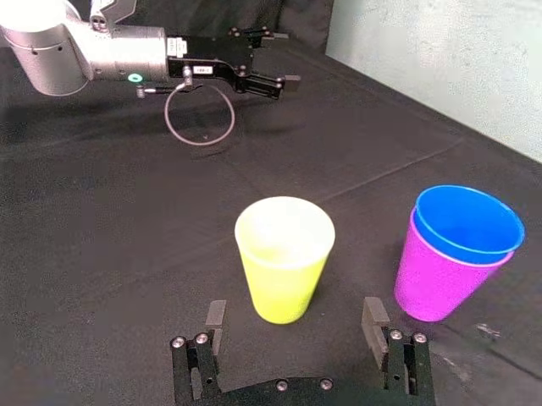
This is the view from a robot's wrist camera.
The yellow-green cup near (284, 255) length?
roughly 88 millimeters
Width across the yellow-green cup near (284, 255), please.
roughly 58 millimeters
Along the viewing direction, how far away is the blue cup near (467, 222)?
roughly 244 millimeters
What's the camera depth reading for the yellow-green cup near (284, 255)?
roughly 256 millimeters
